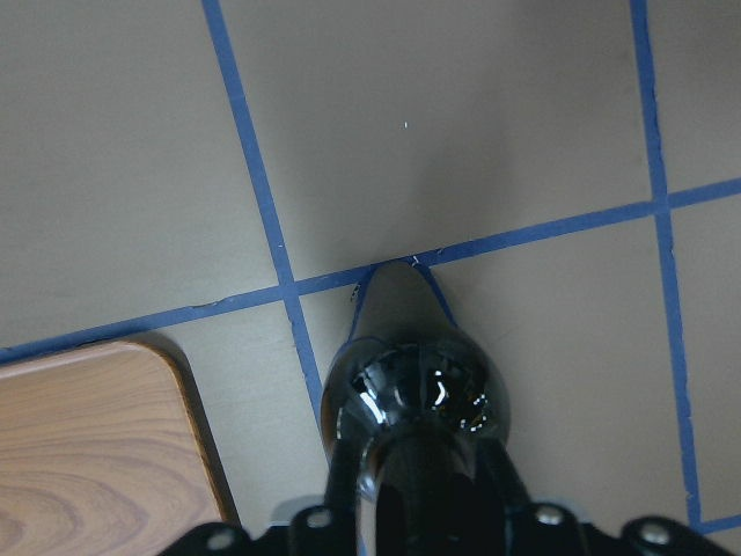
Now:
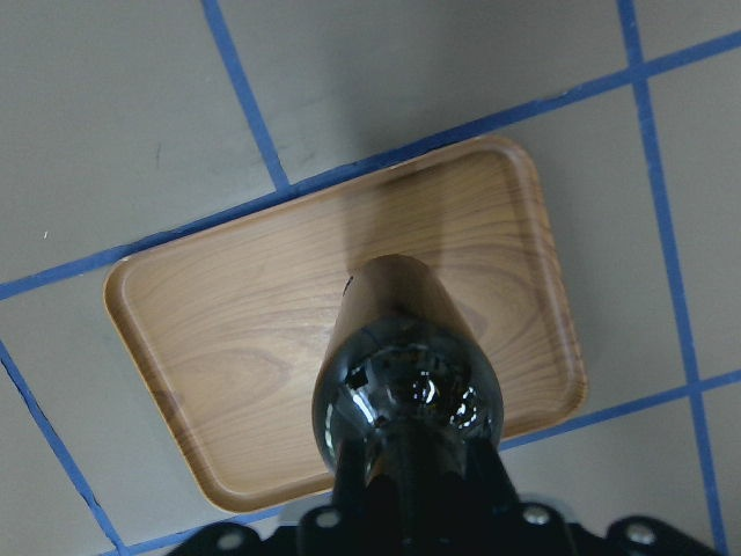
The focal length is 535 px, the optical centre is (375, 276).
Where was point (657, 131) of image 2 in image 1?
[310, 346]
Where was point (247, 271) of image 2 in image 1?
out of view
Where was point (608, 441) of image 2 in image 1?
out of view
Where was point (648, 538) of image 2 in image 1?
on the gripper
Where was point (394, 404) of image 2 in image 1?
moved
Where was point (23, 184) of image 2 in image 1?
out of view
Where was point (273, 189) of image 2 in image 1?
out of view
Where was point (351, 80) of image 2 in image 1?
out of view
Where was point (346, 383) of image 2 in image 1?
moved
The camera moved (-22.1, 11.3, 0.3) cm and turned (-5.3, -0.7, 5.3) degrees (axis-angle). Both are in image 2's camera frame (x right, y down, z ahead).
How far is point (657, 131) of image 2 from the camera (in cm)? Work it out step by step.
Same point in image 1: (310, 346)
Lens distortion: small
With the camera's turn undone = (310, 346) rotated by (5.3, 0.7, -5.3) degrees = (322, 301)
Parallax in x = 322 - 657 = -335 px
Pixels from centre = 322 - 375 = -53 px
Depth = (focal length × move right - pixels from centre × move ahead) / parallax = (535 × (-22.1) - (-53) × 0.3) / (-335) = (-11823.5 - (-15.9)) / (-335) = -11807.6 / (-335) = 35.2 cm
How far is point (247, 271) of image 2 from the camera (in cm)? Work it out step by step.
Same point in image 1: out of view, so can't triangulate
Depth ≈ 37.6 cm
